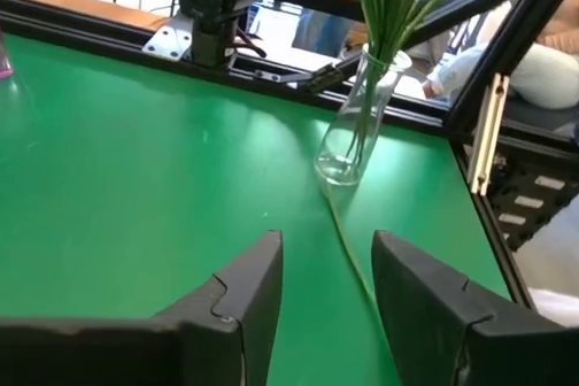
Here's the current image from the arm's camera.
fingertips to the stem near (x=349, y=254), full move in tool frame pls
Right by 44 mm; down by 123 mm; forward by 203 mm
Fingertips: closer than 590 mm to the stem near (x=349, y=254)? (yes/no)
Yes
